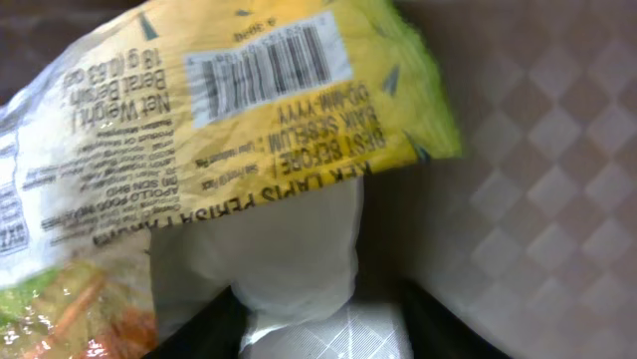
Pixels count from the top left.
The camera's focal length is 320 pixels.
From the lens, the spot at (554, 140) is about 10 cm away.
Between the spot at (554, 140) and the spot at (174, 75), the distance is 11 cm.
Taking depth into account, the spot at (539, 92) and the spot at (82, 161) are 12 cm apart.
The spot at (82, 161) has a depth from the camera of 6 cm.
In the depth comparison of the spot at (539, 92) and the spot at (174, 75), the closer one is the spot at (174, 75).
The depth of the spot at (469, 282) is 10 cm.
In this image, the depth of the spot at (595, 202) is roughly 10 cm.
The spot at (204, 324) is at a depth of 7 cm.
